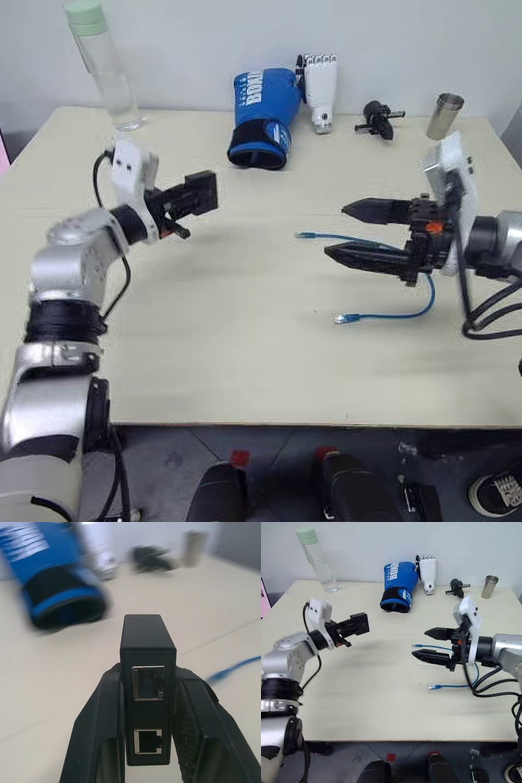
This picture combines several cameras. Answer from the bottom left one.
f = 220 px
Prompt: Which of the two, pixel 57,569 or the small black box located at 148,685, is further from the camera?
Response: Pixel 57,569

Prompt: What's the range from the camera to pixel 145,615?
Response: ~4.3 inches

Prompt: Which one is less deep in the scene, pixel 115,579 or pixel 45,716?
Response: Pixel 45,716

